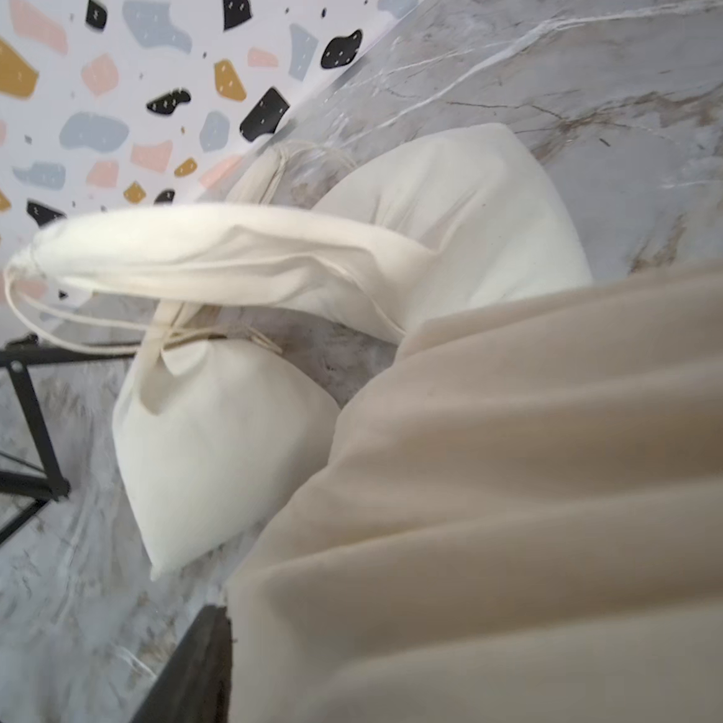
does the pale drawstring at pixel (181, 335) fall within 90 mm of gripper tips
no
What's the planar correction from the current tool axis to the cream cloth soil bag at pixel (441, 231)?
right 72 mm, then up 58 mm
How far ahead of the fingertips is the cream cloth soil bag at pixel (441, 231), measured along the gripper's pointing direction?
roughly 161 mm
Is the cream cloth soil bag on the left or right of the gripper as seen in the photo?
right
